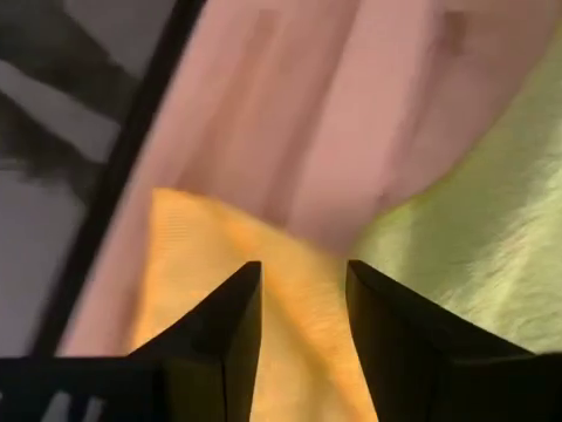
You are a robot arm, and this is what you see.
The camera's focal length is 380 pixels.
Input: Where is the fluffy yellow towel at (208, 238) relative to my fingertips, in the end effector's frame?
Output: left by 4.2 cm / down by 2.6 cm / forward by 8.5 cm
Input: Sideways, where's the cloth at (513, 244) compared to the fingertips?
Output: right by 9.8 cm
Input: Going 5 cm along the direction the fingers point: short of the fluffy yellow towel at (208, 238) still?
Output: yes
